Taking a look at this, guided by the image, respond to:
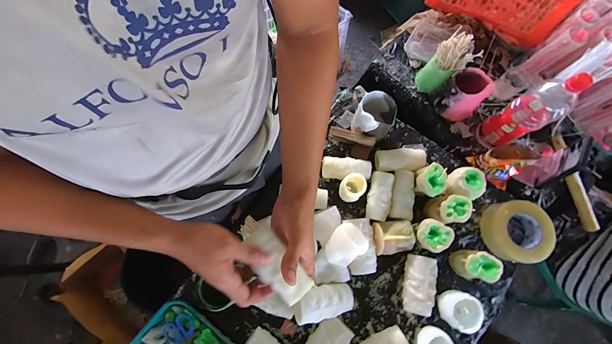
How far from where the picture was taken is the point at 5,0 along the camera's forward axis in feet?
0.471

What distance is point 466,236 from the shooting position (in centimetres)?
64.2

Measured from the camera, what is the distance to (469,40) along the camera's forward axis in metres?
0.610

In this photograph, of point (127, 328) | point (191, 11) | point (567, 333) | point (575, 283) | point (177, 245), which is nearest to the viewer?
point (191, 11)

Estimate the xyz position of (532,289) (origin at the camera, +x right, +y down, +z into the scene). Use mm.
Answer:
(994, 516, 1198)

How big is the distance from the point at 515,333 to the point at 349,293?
1.153m

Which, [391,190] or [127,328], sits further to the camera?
[127,328]

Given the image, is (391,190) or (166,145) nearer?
(166,145)

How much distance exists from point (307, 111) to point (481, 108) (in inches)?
22.95

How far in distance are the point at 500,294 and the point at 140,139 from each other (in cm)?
75.3

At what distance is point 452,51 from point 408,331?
0.625 m

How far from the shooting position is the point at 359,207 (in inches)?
26.08

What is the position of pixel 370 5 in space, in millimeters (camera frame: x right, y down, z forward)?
(357, -926, 1520)

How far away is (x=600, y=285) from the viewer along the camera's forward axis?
2.485 ft

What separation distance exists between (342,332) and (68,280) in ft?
3.753

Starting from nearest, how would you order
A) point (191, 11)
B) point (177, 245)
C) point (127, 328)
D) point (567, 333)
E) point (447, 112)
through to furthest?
point (191, 11) < point (177, 245) < point (447, 112) < point (127, 328) < point (567, 333)

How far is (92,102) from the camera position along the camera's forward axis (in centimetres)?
22.2

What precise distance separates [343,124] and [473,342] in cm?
57.2

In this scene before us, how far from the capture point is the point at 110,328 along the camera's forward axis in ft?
3.457

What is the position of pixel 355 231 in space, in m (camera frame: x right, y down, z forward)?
(0.103, 0.123, 0.568)

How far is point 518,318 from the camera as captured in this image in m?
1.208

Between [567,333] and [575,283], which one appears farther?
[567,333]

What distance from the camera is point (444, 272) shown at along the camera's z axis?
0.624 m
